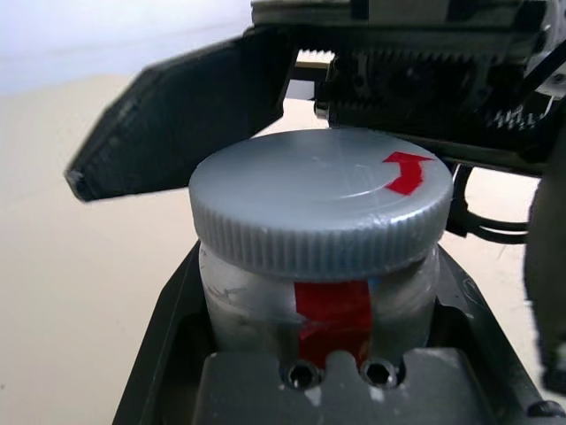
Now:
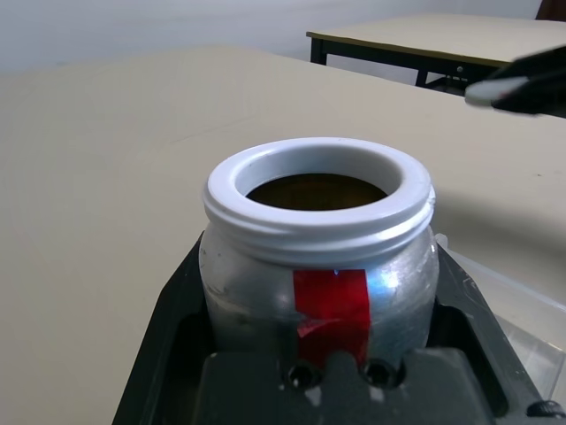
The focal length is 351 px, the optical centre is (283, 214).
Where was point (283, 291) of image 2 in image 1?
moved
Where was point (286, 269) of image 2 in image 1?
moved
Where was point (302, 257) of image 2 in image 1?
moved
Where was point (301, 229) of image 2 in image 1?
moved
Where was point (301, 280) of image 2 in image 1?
moved
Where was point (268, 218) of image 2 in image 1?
moved
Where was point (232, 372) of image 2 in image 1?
on the gripper
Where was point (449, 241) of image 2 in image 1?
hidden
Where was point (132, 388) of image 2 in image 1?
on the gripper
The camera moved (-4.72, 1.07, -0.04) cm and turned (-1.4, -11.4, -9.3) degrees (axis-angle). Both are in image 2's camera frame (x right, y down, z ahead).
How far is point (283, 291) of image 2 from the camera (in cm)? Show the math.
Match in image 1: it moved, so can't triangulate
Depth ≈ 7.1 cm
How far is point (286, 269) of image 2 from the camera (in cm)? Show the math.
Match in image 1: it moved, so can't triangulate
Depth ≈ 7.2 cm
